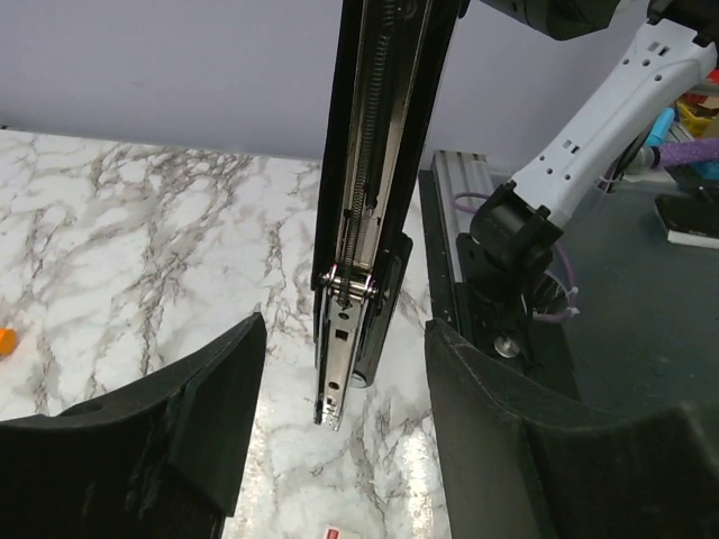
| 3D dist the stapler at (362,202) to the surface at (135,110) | 74 cm |
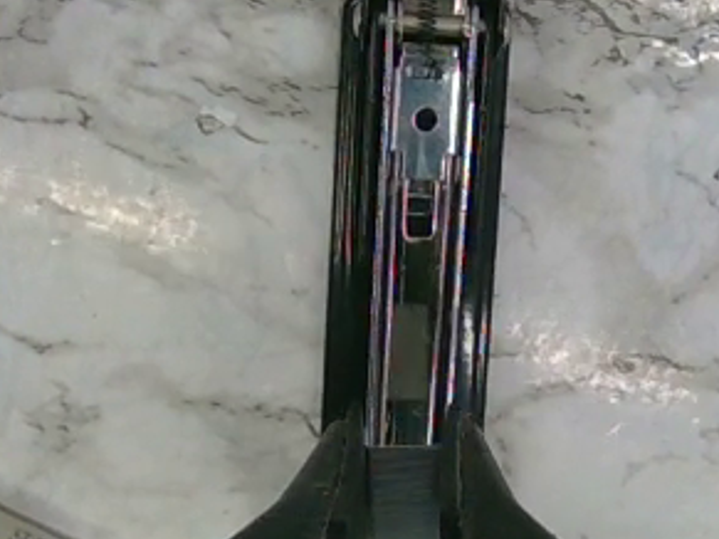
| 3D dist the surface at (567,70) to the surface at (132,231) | 9 cm |
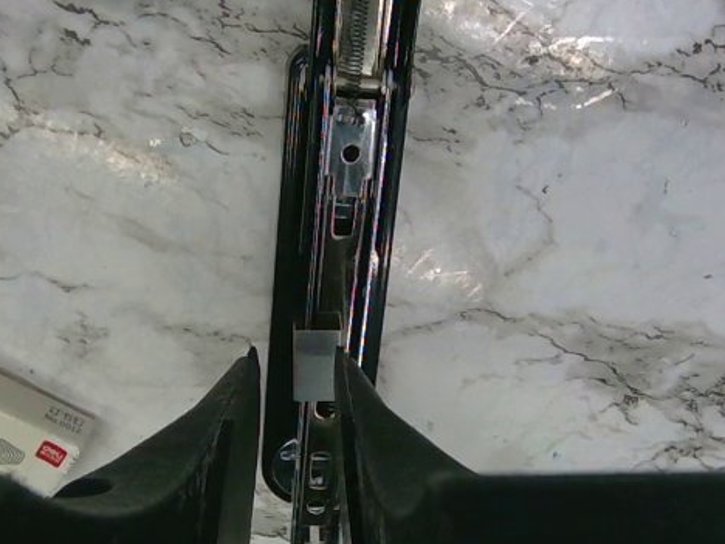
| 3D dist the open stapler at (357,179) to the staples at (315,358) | 5 cm |
